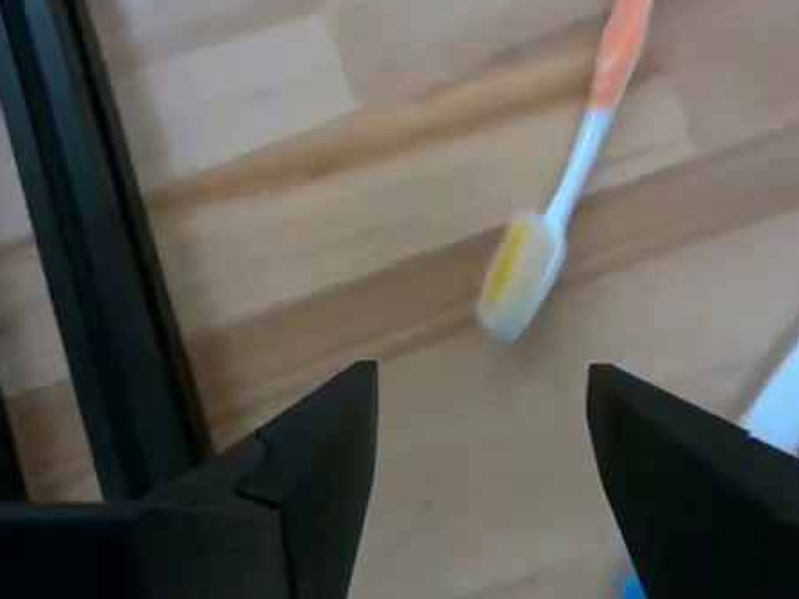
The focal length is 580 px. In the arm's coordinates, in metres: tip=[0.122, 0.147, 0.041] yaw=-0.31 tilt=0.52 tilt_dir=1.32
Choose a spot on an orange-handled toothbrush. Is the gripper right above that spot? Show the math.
Orange-handled toothbrush: at (571, 170)
Going straight down, the gripper lands at: (475, 385)
Offset right in the picture: about 0.026 m
Offset up in the picture: about 0.057 m
Picture right, in the arm's axes = (cos(yaw), sin(yaw)) = (cos(-0.31), sin(-0.31)) = (0.952, -0.305)
Picture up, in the arm's axes = (-sin(yaw), cos(yaw)) = (0.305, 0.952)
Move = offset right * picture right + offset up * picture up = 0.026 * (0.952, -0.305) + 0.057 * (0.305, 0.952) = (0.042, 0.046) m
New position = tip + move = (0.122, 0.147) + (0.042, 0.046) = (0.164, 0.193) m
Length of the move = sqrt(0.042^2 + 0.046^2) = 0.062 m
Lined up (within 0.02 m)? 0.062 >= 0.02, so no
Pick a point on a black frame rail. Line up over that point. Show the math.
Black frame rail: at (88, 226)
Going straight down, the gripper lands at: (475, 385)
Offset right in the picture: about -0.099 m
Offset up in the picture: about 0.040 m
Picture right, in the arm's axes = (cos(yaw), sin(yaw)) = (cos(-0.31), sin(-0.31)) = (0.952, -0.305)
Picture up, in the arm's axes = (-sin(yaw), cos(yaw)) = (0.305, 0.952)
Move = offset right * picture right + offset up * picture up = -0.099 * (0.952, -0.305) + 0.040 * (0.305, 0.952) = (-0.082, 0.068) m
New position = tip + move = (0.122, 0.147) + (-0.082, 0.068) = (0.040, 0.215) m
Length of the move = sqrt((-0.082)^2 + 0.068^2) = 0.107 m
Lined up before moving (within 0.02 m)? 0.107 >= 0.02, so no
